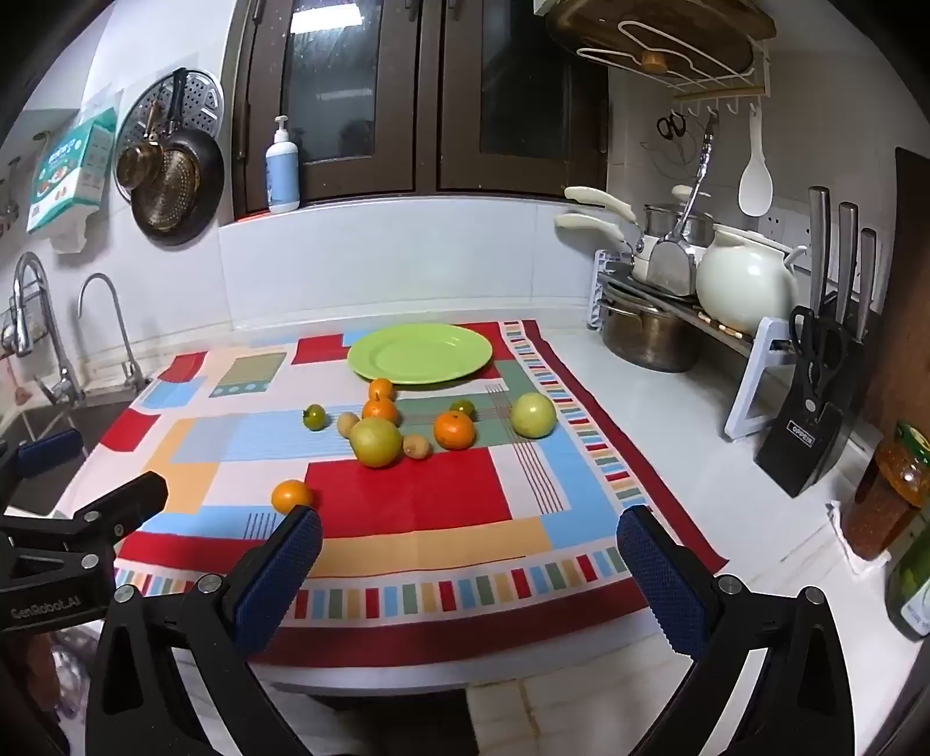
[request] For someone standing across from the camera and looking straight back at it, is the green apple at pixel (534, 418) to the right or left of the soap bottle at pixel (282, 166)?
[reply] left
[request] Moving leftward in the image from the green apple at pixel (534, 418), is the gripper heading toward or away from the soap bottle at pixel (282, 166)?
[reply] toward
